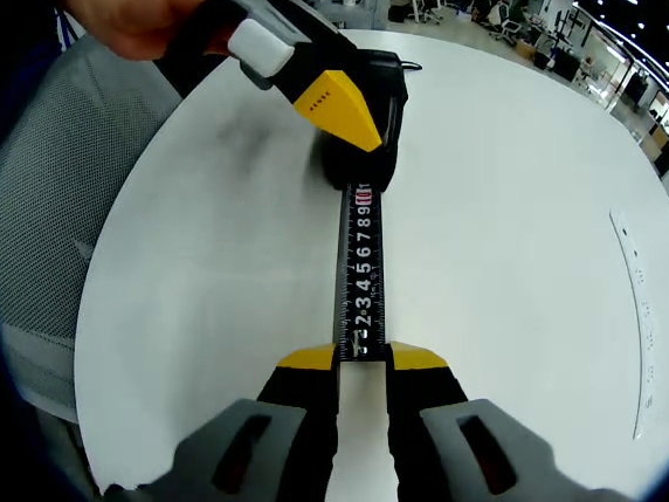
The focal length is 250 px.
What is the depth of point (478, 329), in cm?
13.3
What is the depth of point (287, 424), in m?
0.049
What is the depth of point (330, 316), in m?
0.135
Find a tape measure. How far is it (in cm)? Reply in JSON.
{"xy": [359, 317], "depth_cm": 12.1}
